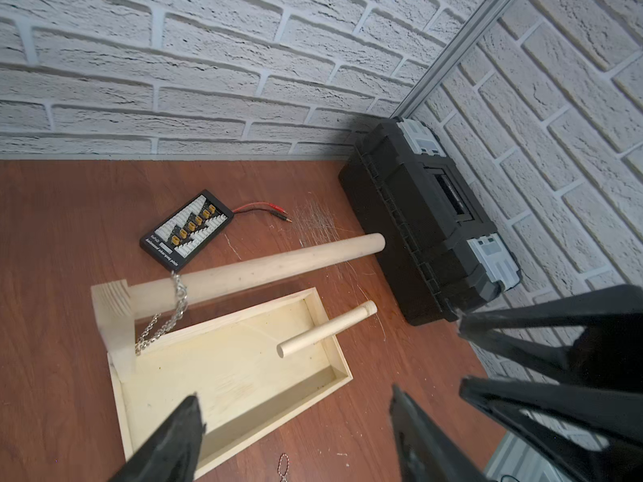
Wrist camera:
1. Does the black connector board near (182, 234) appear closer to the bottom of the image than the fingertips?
no
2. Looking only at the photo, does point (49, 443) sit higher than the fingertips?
no
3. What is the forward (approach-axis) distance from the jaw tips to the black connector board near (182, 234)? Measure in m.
~0.326 m
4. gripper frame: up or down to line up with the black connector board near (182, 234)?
down
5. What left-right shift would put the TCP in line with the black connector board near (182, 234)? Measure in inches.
7.1 in to the left
